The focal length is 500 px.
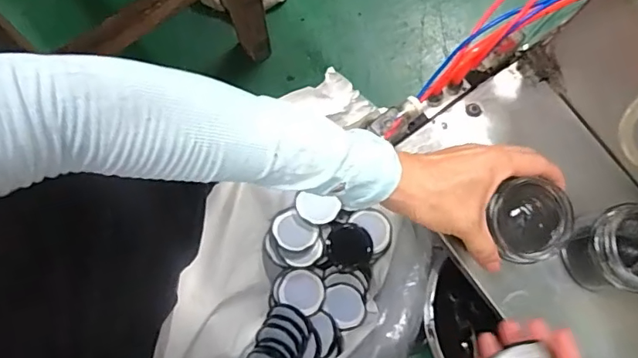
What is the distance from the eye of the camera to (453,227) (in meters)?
0.341

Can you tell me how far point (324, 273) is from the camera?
2.276 ft

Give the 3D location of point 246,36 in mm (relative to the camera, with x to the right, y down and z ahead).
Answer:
(-106, -207, 725)

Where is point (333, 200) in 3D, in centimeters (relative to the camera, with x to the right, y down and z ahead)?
(1.9, 3.0, 68.1)

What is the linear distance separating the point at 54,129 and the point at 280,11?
0.606m

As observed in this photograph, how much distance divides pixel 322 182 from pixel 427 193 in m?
0.072

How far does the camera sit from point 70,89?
0.804 ft

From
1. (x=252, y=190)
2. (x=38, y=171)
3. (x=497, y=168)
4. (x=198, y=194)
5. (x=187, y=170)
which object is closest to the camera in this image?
(x=38, y=171)

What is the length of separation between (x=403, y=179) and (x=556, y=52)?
0.209 m

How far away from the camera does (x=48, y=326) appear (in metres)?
0.389

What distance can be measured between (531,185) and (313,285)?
387 mm

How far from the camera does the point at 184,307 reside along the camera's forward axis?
59.7 cm

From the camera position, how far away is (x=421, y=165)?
34.1 centimetres

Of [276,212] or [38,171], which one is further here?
[276,212]

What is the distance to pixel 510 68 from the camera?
463 millimetres

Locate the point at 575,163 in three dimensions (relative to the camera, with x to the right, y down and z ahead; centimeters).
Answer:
(23.9, -1.5, 46.6)

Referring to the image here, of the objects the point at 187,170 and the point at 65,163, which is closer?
the point at 65,163

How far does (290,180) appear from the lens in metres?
0.319

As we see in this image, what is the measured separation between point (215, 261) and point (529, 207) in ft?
1.271

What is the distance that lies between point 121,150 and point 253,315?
44.7cm

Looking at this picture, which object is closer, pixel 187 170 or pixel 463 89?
pixel 187 170

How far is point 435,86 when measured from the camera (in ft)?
1.400

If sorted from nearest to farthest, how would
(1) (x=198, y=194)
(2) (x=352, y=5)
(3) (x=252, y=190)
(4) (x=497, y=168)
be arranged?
1. (4) (x=497, y=168)
2. (1) (x=198, y=194)
3. (3) (x=252, y=190)
4. (2) (x=352, y=5)
